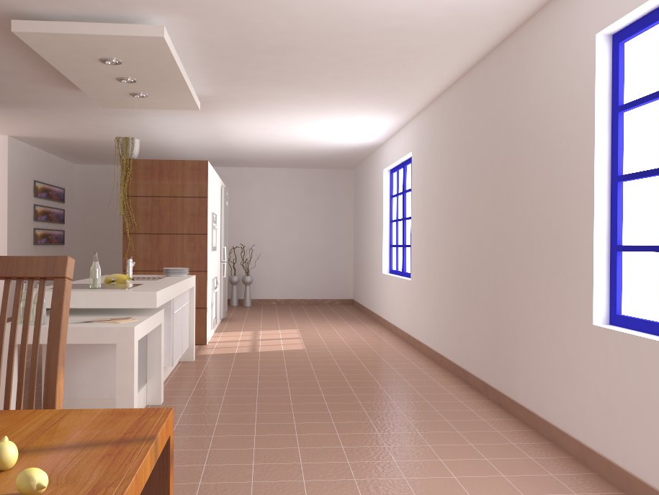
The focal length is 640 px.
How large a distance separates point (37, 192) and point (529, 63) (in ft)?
25.6

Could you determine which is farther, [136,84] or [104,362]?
[136,84]

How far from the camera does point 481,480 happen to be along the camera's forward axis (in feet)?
9.78

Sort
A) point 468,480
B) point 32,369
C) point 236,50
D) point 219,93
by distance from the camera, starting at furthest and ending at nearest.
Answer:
point 219,93 → point 236,50 → point 468,480 → point 32,369

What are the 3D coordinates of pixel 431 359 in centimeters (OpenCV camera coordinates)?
(98, 108, 614)

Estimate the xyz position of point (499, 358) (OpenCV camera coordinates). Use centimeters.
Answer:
(117, 77, 442)

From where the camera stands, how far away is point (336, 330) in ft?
26.9

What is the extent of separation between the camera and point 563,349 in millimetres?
3479

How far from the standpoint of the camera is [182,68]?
4.76 metres

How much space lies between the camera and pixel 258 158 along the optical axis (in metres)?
10.5

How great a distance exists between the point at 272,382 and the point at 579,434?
8.07ft

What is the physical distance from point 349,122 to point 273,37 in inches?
120

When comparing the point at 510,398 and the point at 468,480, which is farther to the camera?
the point at 510,398

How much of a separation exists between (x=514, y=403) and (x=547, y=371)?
0.53m

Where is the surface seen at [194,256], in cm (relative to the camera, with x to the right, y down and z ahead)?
(-147, 9, 689)

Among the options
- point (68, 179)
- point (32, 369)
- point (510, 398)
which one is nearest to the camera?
point (32, 369)

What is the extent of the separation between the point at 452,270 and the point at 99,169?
7.95 meters

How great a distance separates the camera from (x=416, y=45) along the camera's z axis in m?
4.50

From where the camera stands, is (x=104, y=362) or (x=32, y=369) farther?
(x=104, y=362)

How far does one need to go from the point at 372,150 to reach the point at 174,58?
17.6 feet

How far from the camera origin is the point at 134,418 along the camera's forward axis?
1.29 m

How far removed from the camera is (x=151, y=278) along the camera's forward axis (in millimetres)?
5472

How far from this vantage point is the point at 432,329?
6.19m
